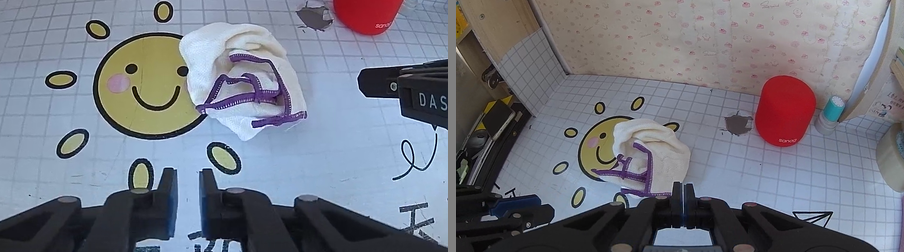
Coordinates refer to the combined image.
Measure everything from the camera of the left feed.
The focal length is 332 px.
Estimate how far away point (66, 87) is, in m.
0.304
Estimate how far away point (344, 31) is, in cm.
34.7
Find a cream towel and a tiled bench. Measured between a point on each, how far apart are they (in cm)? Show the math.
Cream towel: at (243, 78), depth ~ 23.6 cm
Tiled bench: at (22, 83), depth ~ 30.5 cm
Difference in the image plane ~ 20.7 cm
Depth difference = 30.5 - 23.6 = 6.9 cm
Straight-line distance = sqrt(difference in the image plane**2 + depth difference**2) = sqrt(20.7**2 + 6.9**2) = 21.8 cm
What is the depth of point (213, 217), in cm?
9.6
